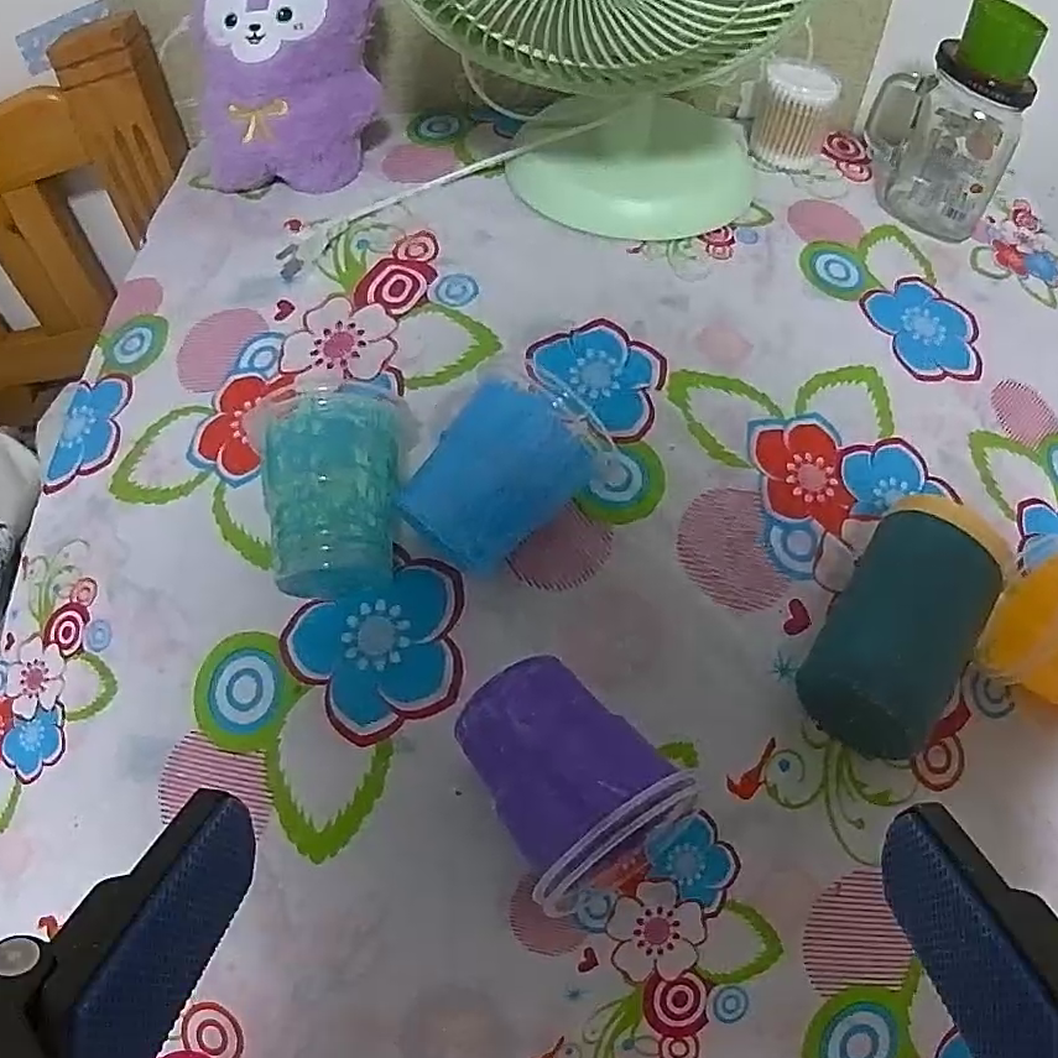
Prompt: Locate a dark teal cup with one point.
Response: (897, 632)

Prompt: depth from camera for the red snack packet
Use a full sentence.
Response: I don't see a red snack packet.

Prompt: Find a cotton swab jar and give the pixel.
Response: (792, 113)

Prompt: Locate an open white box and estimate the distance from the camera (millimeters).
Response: I don't see any open white box in this image.

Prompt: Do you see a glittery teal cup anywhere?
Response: yes

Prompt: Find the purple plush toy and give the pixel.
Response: (285, 51)

